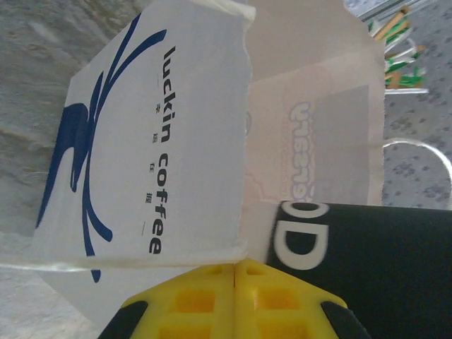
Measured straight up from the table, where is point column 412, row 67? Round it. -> 8 inches.
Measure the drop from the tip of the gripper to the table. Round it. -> 13 inches.
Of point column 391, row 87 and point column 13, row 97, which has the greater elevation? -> Point column 391, row 87.
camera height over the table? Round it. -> 16 inches.
